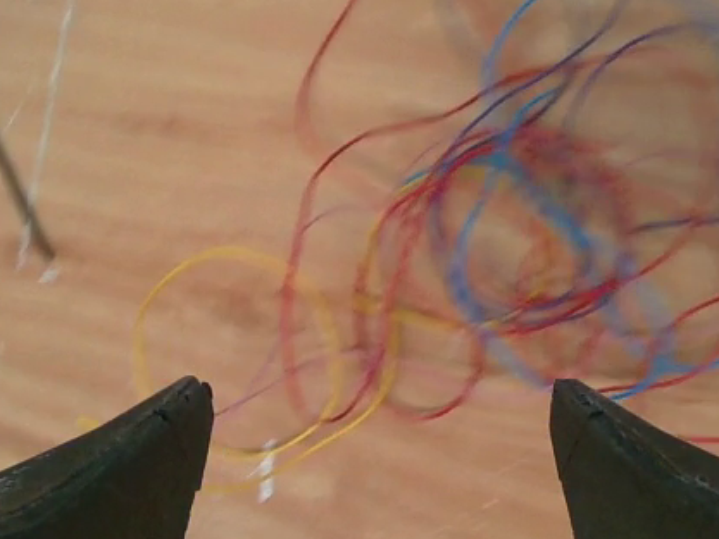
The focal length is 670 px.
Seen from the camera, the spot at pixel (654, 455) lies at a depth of 3.8 inches.
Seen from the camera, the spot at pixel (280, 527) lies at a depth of 11.6 inches.
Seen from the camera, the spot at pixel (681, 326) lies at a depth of 10.4 inches.
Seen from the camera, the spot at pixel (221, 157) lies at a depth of 13.3 inches.
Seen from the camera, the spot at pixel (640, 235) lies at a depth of 10.9 inches.
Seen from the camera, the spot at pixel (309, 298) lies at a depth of 12.2 inches.
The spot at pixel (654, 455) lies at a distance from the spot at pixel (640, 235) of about 7.8 inches.
